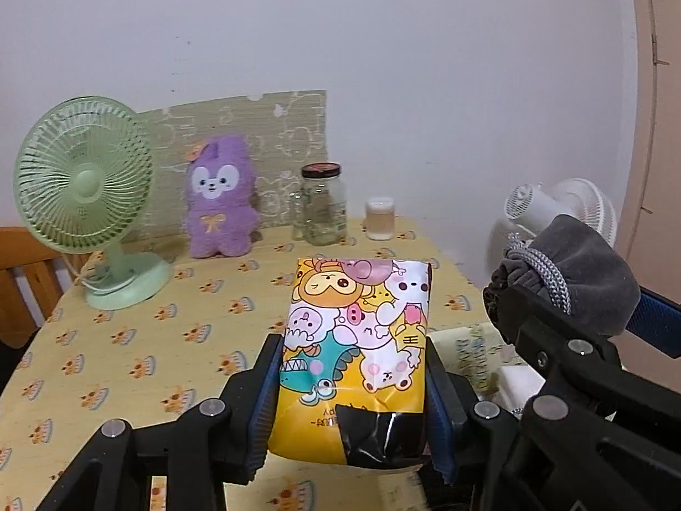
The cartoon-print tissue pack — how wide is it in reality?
Approx. 4.4 cm
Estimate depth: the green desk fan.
Approx. 32.8 cm
